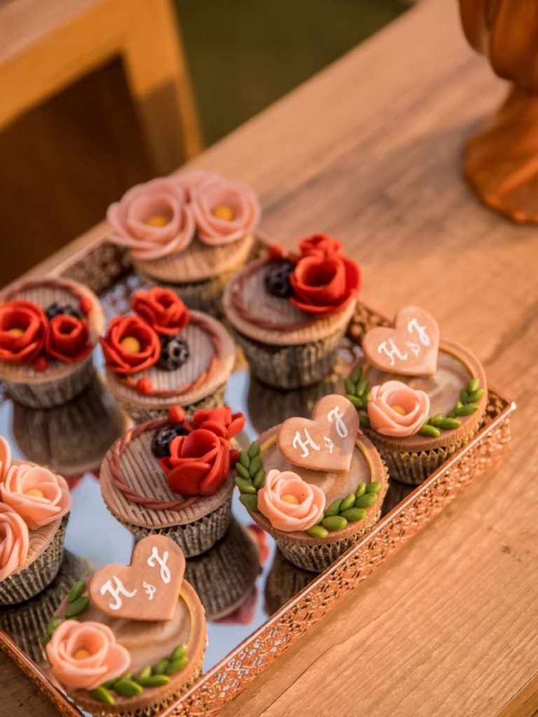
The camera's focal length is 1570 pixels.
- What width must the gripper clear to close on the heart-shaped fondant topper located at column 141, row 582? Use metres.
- Maybe 0.045 metres.
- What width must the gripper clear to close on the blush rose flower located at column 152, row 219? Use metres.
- Maybe 0.044 metres.
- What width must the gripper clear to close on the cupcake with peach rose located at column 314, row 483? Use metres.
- Maybe 0.069 metres.
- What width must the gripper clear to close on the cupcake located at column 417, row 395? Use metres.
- Maybe 0.065 metres.
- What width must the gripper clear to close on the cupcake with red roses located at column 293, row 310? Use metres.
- Maybe 0.065 metres.
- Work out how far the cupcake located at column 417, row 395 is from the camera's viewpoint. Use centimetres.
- 74.1 centimetres from the camera.
